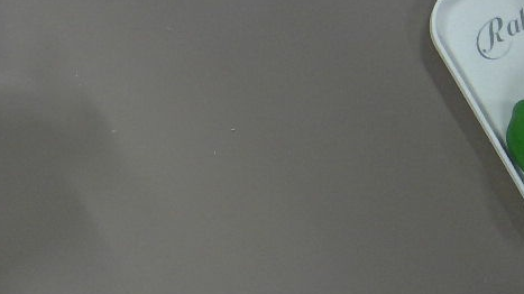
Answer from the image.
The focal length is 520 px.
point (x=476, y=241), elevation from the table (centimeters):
0.0
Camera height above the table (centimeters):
38.9
